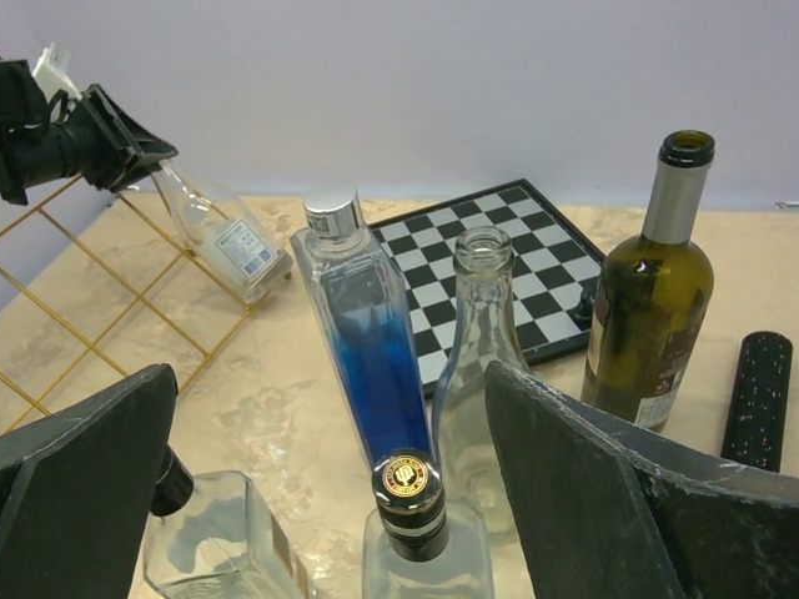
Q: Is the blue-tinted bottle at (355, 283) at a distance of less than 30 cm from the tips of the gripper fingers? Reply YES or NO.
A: YES
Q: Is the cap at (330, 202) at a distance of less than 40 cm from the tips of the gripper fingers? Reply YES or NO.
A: YES
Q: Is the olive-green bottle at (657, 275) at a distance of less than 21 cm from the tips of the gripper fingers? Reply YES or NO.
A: NO
